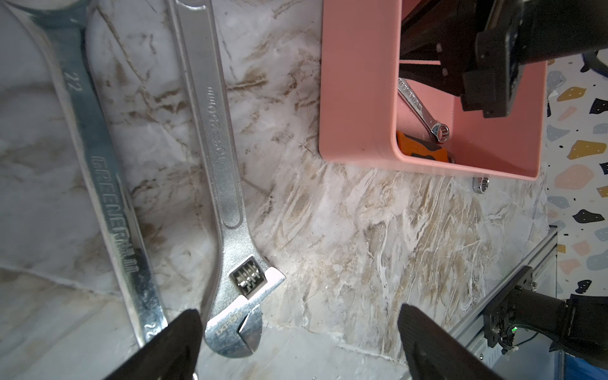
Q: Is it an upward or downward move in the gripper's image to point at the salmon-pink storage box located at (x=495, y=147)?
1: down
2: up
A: 2
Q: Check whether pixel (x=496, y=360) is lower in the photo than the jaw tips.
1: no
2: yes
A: 2
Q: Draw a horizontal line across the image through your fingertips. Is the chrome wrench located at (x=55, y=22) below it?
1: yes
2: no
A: 2
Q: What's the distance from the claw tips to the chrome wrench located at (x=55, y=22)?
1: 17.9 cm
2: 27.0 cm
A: 1
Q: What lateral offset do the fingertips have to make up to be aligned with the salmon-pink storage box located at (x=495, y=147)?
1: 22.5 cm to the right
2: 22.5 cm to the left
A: 1
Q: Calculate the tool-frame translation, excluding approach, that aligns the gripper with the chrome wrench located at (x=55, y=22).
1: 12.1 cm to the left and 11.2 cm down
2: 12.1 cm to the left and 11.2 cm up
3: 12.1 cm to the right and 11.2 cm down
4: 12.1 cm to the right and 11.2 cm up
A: 2
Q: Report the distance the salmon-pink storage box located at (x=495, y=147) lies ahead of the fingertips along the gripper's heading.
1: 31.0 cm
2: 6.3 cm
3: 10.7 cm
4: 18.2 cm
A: 4
